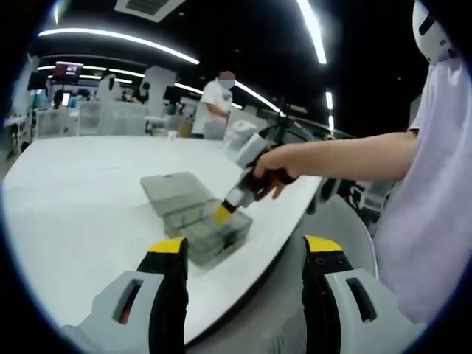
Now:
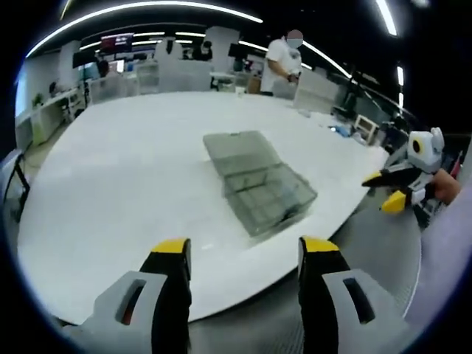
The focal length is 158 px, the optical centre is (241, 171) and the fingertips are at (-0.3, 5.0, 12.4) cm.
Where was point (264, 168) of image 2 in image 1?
[199, 204]
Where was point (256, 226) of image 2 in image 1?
[200, 256]
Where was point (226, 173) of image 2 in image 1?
[164, 212]
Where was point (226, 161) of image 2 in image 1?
[164, 202]
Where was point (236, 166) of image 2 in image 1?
[173, 205]
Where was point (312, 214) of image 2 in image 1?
[251, 239]
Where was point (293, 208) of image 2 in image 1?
[232, 234]
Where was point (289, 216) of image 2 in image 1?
[230, 243]
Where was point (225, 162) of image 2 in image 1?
[162, 202]
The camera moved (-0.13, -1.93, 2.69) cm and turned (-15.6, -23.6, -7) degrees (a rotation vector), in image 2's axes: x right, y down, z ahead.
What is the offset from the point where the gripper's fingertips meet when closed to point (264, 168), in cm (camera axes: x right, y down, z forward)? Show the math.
Match in image 1: (199, 204)
Lens distortion: too large to triangulate
Depth by eye ≈ 34.2 cm
Right of the camera ≈ 4.9 cm
Down from the camera ≈ -0.8 cm
Offset = (right, down, depth) − fingertips = (4.9, -0.8, 34.2) − (-0.3, 5.0, 12.4) = (5.2, -5.8, 21.8) cm
Would closing now pinch that exact spot? no
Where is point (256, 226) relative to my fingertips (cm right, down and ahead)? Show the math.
Match in image 1: (200, 256)
Lens distortion: too large to triangulate
Depth by eye ≈ 23.4 cm
Right of the camera ≈ 2.3 cm
Down from the camera ≈ 8.4 cm
Offset = (right, down, depth) − fingertips = (2.3, 8.4, 23.4) − (-0.3, 5.0, 12.4) = (2.6, 3.4, 11.0) cm
Would closing now pinch that exact spot? no
